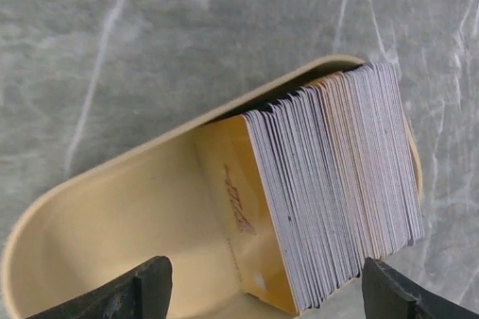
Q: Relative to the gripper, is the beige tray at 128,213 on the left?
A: yes
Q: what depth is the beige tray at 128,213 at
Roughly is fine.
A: 0.19 meters
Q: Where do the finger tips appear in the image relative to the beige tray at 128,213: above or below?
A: below
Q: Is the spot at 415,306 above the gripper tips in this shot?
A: no
